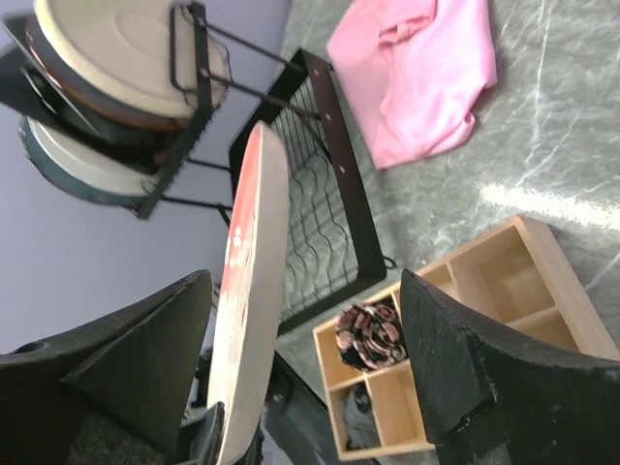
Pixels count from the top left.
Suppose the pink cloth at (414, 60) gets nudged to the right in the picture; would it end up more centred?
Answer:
no
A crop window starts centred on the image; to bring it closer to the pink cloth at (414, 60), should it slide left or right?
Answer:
right
